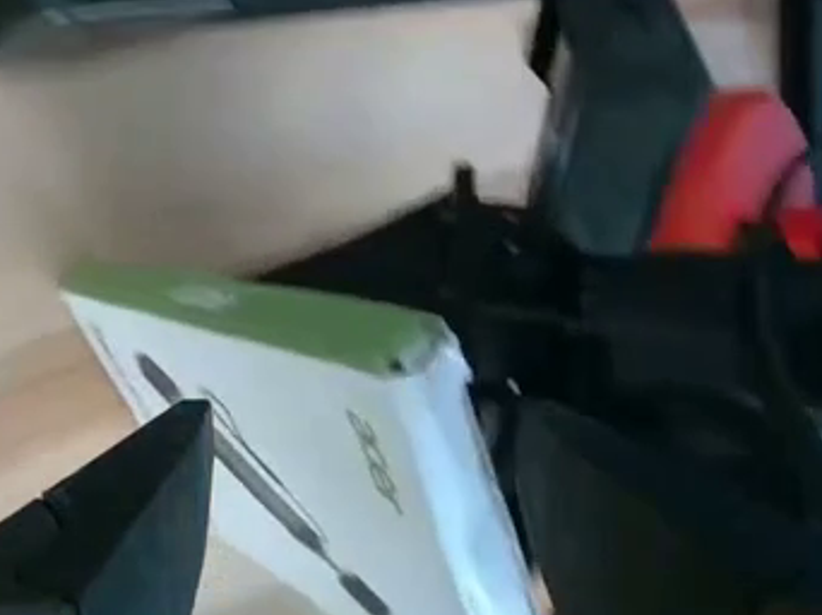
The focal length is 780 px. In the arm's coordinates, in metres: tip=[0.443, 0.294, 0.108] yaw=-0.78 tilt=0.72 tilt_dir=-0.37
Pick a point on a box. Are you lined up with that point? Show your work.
Box: pixel (311, 431)
Where the gripper would land if lowered straight down: (70, 351)
Offset right in the picture ≈ 0.007 m
Offset up in the picture ≈ -0.004 m
Picture right, in the arm's axes = (cos(yaw), sin(yaw)) = (cos(-0.78), sin(-0.78)) = (0.711, -0.703)
Picture up, in the arm's axes = (-sin(yaw), cos(yaw)) = (0.703, 0.711)
Move = offset right × picture right + offset up × picture up = 0.007 × (0.711, -0.703) + (-0.004) × (0.703, 0.711) = (0.002, -0.008) m
Target = tip + move = (0.443, 0.294) + (0.002, -0.008) = (0.445, 0.286) m
Distance to move = √(0.002² + (-0.008)²) = 0.008 m
Lined up (within 0.02 m)? 0.008 < 0.02, so yes
